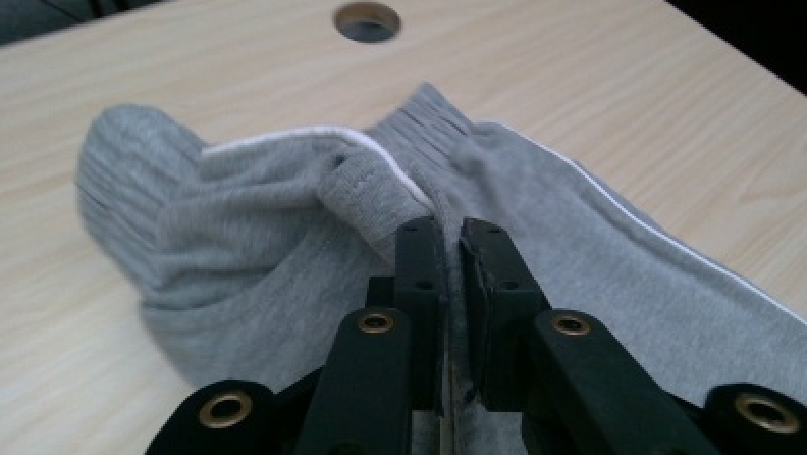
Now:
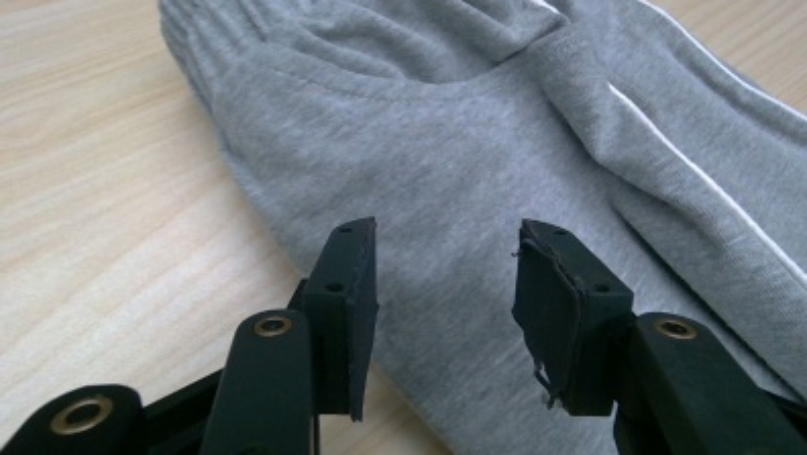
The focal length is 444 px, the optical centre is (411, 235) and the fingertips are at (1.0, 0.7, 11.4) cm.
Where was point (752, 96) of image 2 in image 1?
[646, 233]
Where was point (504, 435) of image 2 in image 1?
out of view
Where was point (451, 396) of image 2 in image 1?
out of view
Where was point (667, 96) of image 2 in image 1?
[572, 236]
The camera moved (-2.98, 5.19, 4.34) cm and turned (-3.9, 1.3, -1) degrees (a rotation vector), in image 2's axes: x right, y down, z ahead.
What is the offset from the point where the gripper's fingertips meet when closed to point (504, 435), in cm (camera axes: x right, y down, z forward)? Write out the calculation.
In image 1: out of view, so can't triangulate
Depth by eye ≈ 10.6 cm
Right of the camera = (x - centre x) × depth / focal length = (504 - 411) × 10.6 / 444 = 2.2 cm
Down from the camera = (y - centre y) × depth / focal length = (435 - 235) × 10.6 / 444 = 4.8 cm
From the fingertips = (right, down, depth) - fingertips = (2.2, 4.8, 10.6) - (1.0, 0.7, 11.4) = (1.2, 4.1, -0.8) cm
Between the fingers? no
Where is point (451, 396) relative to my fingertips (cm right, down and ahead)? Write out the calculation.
In image 1: out of view, so can't triangulate
Depth by eye ≈ 10.9 cm
Right of the camera = (x - centre x) × depth / focal length = (451 - 411) × 10.9 / 444 = 1.0 cm
Down from the camera = (y - centre y) × depth / focal length = (396 - 235) × 10.9 / 444 = 4.0 cm
From the fingertips = (right, down, depth) - fingertips = (1.0, 4.0, 10.9) - (1.0, 0.7, 11.4) = (0.0, 3.3, -0.5) cm
Between the fingers? no
